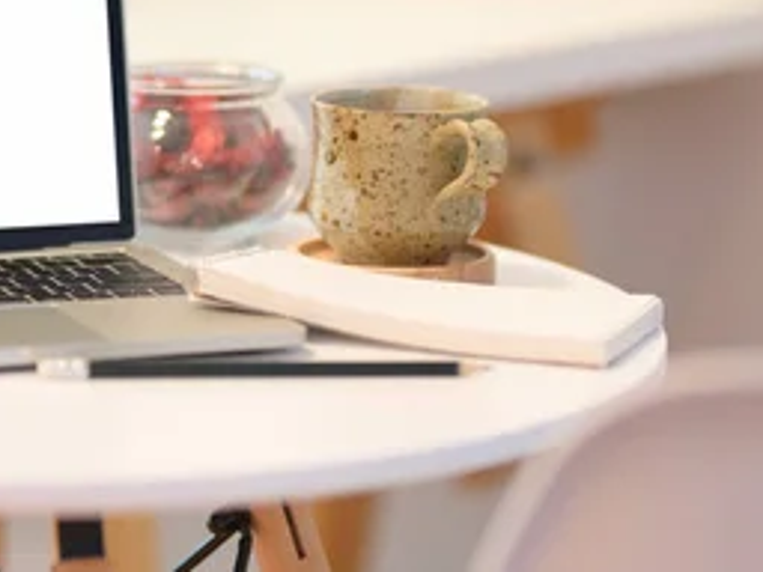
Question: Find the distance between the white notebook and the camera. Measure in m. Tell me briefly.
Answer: The white notebook sits about 1.9 m away.

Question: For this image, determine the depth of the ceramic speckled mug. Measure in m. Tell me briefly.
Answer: Depth: 2.0 m.

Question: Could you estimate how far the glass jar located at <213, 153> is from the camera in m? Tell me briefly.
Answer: Approximately 2.1 m.

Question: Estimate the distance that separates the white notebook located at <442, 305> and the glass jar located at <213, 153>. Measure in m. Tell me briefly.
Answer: Around 0.2 m.

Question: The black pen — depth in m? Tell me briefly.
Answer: 1.8 m or so.

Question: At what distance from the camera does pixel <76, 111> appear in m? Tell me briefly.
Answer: Looks like 2.0 m.

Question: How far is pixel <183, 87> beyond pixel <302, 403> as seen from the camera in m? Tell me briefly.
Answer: That's about 0.3 m.

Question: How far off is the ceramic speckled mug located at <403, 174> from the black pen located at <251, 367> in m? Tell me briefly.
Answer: Best guess: 0.2 m.

